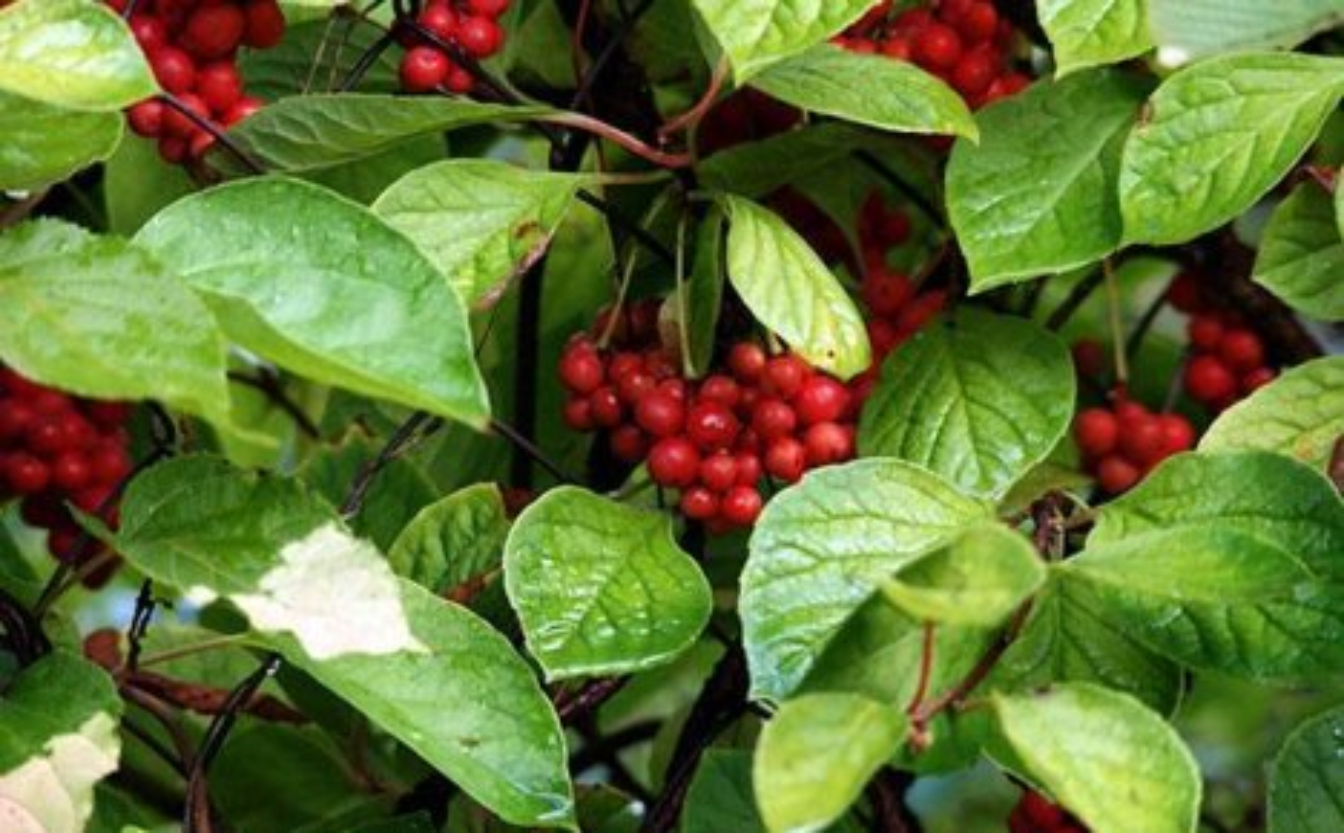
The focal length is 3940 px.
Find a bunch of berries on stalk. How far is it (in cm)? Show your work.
Position in the image: (707, 417)
Endpoints: (561, 377), (851, 458)
Apparent span = sqrt((851 - 561)^2 + (458 - 377)^2) = 301 px
Physical span ≈ 5.3 cm
Distance from the camera = focal length * physical span / apparent span = 3940 * 5.3 / 301 = 69.4 cm
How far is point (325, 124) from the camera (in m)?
0.659
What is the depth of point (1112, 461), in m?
0.759
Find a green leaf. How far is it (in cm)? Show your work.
Position in the image: (325, 291)
Endpoints: (173, 205), (483, 386)
Apparent span = sqrt((483 - 173)^2 + (386 - 205)^2) = 359 px
Physical span ≈ 5.2 cm
Distance from the camera = focal length * physical span / apparent span = 3940 * 5.2 / 359 = 57.1 cm
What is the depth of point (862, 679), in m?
0.595
